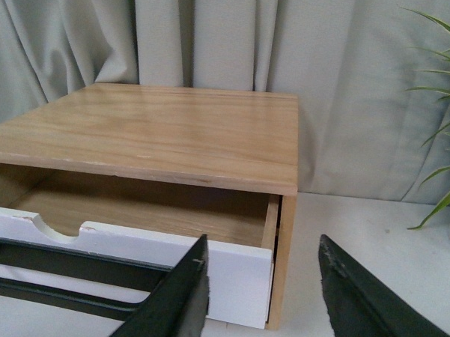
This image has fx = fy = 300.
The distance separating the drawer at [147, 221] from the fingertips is 25 cm.
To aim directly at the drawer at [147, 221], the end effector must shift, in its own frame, down.
